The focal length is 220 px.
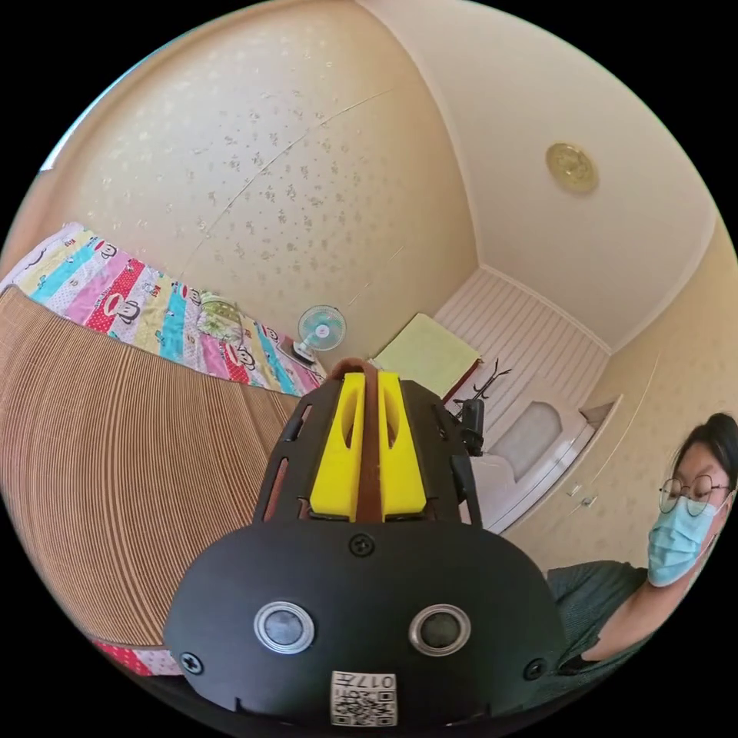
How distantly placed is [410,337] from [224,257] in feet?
7.936

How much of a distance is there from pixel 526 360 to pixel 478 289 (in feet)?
4.631

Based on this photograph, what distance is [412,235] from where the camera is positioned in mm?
2199

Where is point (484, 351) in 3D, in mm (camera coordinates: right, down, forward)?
(1588, -367, 2819)

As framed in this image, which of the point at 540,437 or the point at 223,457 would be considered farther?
the point at 540,437

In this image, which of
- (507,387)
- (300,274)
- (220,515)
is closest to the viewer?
(220,515)

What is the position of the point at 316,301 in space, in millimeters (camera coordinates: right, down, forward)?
(-563, -762, 2064)

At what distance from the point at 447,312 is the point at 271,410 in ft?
10.043

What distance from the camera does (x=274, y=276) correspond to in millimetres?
1647

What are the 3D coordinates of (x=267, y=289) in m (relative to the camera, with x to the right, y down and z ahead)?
(-0.912, -0.769, 1.678)

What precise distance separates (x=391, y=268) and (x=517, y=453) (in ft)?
8.992

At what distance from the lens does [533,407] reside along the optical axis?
90.99 inches

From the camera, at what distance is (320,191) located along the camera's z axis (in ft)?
4.585

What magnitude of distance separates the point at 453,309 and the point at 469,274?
73.9cm

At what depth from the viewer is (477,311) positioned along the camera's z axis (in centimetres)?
304.1

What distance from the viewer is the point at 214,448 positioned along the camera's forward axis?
604 mm

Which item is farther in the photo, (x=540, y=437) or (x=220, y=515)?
(x=540, y=437)

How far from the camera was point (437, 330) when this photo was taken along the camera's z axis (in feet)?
9.398

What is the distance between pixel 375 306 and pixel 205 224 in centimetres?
198.3

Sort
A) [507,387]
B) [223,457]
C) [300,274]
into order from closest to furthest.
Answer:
[223,457], [300,274], [507,387]

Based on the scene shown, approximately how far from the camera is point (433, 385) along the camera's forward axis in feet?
8.582

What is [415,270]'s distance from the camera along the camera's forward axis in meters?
2.561

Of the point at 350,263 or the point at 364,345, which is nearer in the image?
the point at 350,263
